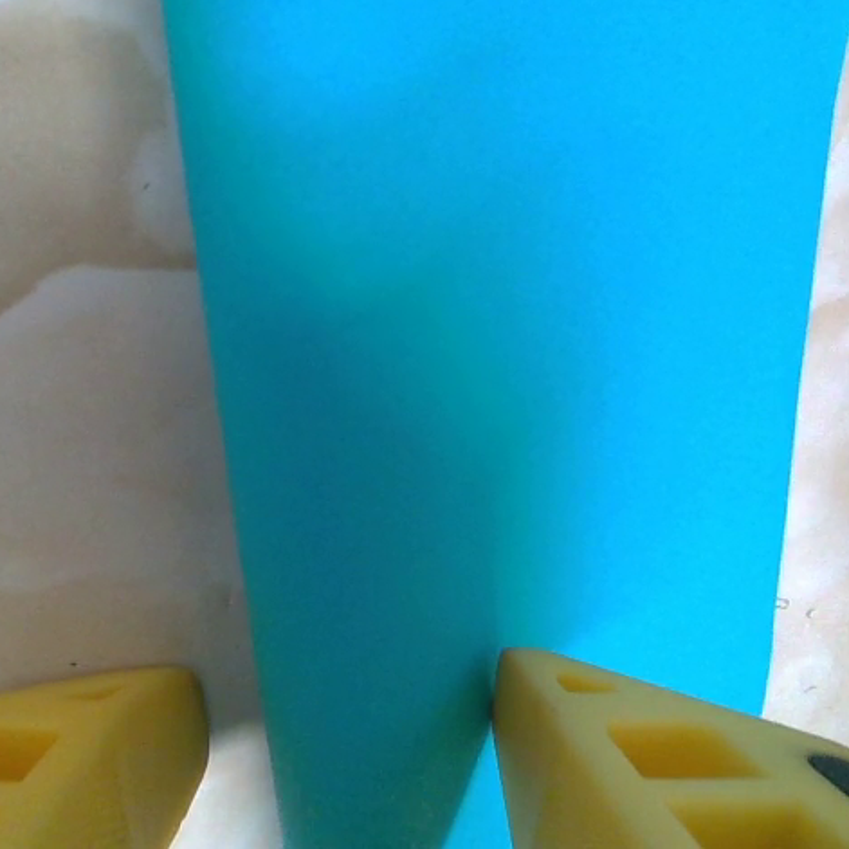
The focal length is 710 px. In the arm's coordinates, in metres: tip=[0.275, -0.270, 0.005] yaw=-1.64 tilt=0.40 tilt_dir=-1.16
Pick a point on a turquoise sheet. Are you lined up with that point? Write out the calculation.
Turquoise sheet: at (507, 219)
Going straight down, the gripper lands at: (334, 681)
Error right in the picture ≈ 0.016 m
Error up in the picture ≈ 0.059 m
Picture right, in the arm's axes = (cos(yaw), sin(yaw)) = (cos(-1.64), sin(-1.64)) = (-0.069, -0.998)
Picture up, in the arm's axes = (-sin(yaw), cos(yaw)) = (0.998, -0.069)
Move = error right · picture right + error up · picture up = 0.016 · (-0.069, -0.998) + 0.059 · (0.998, -0.069) = (0.058, -0.020) m
New position = tip + move = (0.275, -0.270) + (0.058, -0.020) = (0.333, -0.290) m
Length of the move = √(0.058² + (-0.020)²) = 0.061 m
Lined up (within 0.02 m)? 0.061 ≥ 0.02, so no
